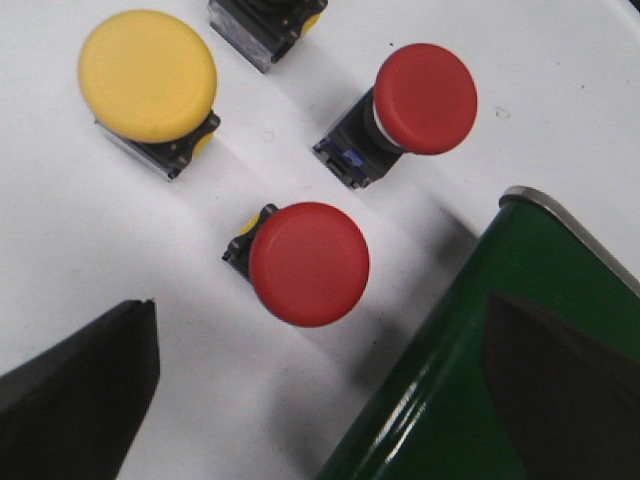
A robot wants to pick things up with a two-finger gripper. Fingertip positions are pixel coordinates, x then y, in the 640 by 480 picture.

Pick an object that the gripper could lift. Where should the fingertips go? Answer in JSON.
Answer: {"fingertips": [[351, 53], [433, 185]]}

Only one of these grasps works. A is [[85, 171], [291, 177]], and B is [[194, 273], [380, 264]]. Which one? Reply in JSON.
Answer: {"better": "B", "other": "slips"}

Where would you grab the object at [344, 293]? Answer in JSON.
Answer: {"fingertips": [[291, 348], [293, 179]]}

